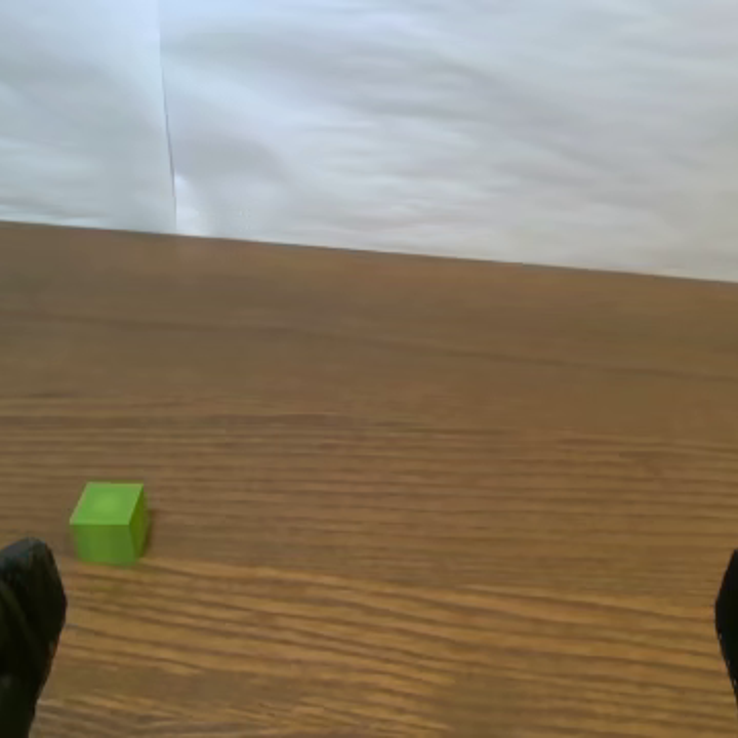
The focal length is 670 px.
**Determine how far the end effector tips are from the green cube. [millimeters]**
about 239 millimetres

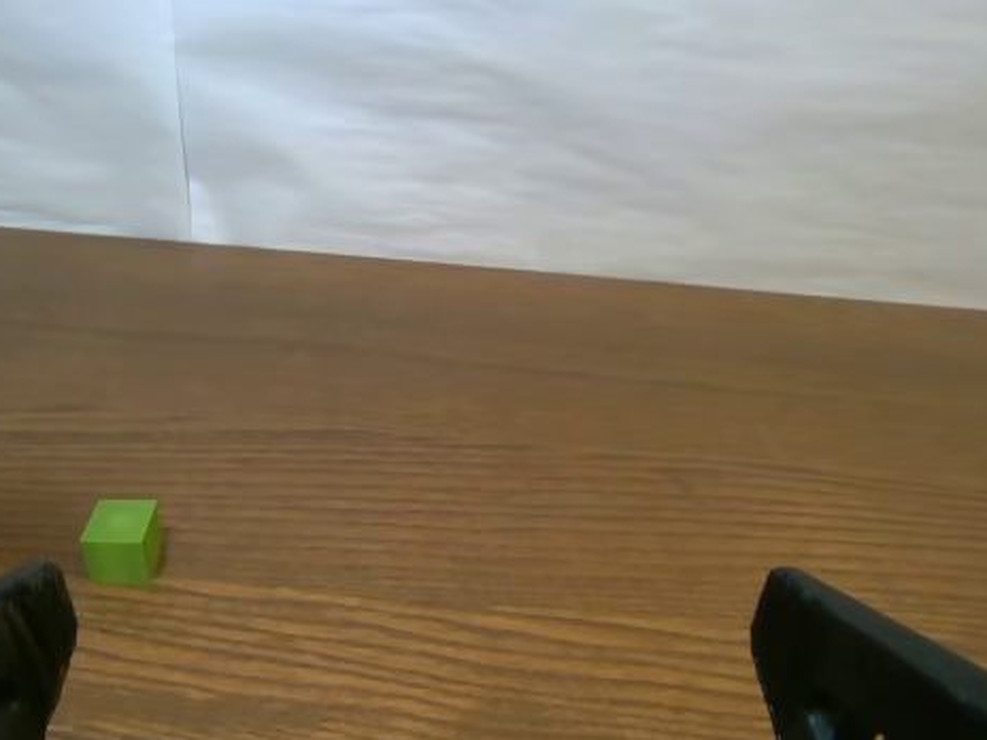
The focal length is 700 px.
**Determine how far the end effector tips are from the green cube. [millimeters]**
about 239 millimetres

